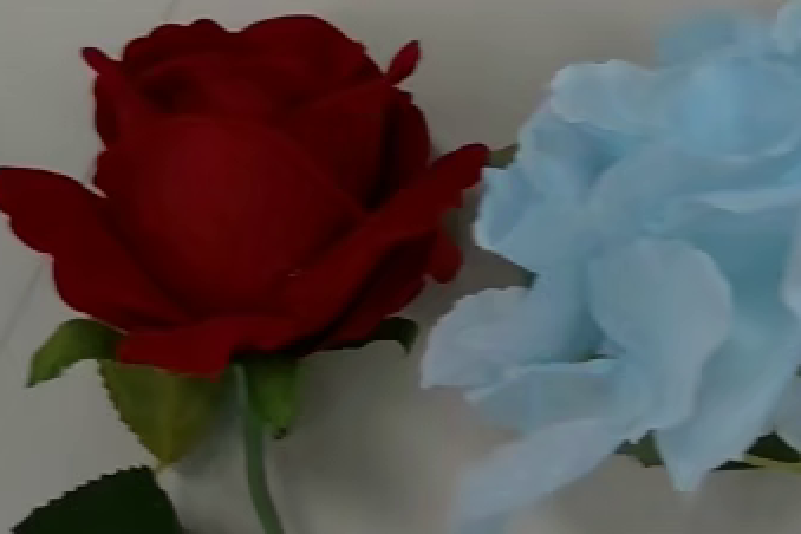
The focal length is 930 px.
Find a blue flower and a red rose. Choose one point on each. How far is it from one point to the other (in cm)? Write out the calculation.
Blue flower: pixel (686, 254), depth ~ 11.6 cm
Red rose: pixel (218, 194), depth ~ 15.3 cm
Offset across the image ~ 6.8 cm
Depth offset = 15.3 - 11.6 = 3.7 cm
Distance = sqrt(offset across the image**2 + depth offset**2) = sqrt(6.8**2 + 3.7**2) = 7.7 cm
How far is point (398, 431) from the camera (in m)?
0.225
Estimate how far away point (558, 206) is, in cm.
14.1
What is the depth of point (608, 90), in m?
0.143
